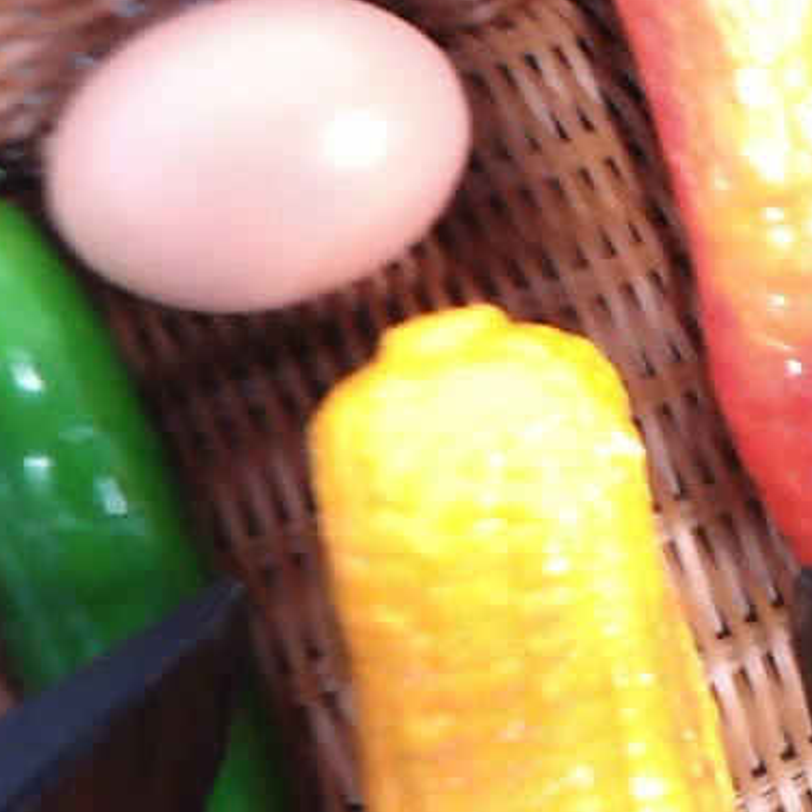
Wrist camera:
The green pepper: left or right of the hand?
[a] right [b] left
b

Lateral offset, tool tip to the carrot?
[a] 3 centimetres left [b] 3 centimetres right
b

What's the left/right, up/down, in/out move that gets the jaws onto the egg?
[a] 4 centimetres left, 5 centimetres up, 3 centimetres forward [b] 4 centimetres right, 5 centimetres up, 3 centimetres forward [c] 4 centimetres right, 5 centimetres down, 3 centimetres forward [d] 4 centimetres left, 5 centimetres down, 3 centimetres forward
a

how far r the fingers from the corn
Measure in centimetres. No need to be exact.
1 centimetre.

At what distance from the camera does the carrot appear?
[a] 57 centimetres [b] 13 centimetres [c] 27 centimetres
b

